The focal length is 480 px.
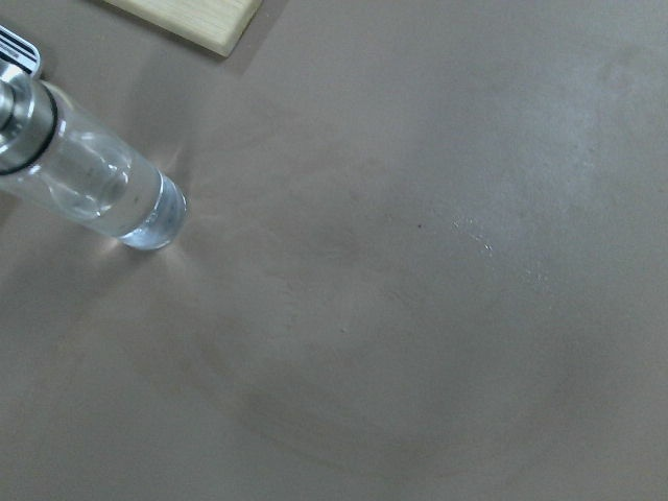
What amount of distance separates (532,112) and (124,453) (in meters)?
0.39

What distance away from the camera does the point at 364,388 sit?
34.0 cm

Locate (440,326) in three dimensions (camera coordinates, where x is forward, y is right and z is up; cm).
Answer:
(34.3, 7.5, -5.5)

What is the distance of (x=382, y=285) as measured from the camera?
35.3 cm

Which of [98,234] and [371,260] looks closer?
[371,260]

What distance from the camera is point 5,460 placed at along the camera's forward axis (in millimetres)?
355

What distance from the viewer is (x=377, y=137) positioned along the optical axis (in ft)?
1.23

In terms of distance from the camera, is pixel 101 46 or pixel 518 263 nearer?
pixel 518 263

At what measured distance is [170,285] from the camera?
0.37 meters

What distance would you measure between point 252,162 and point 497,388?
0.25 m

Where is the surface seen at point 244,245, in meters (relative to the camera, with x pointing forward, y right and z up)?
(0.369, -0.069, 0.002)

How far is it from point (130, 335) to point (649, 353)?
1.211 ft

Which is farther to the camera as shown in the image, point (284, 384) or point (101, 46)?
point (101, 46)

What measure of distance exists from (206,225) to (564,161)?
0.900 feet

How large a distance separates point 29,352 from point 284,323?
0.654 feet

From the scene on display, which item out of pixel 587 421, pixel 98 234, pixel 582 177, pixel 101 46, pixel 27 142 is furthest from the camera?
pixel 101 46

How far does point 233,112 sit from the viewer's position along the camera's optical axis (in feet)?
1.28

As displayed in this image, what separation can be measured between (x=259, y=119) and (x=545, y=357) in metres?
0.28

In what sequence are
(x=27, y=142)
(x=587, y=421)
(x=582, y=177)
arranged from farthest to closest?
(x=582, y=177), (x=587, y=421), (x=27, y=142)

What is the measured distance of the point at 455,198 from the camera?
14.15 inches

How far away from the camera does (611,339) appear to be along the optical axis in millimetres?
330

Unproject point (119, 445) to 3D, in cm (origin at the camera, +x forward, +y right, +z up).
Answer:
(34.9, -15.6, -14.2)

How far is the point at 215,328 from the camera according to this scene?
359 millimetres
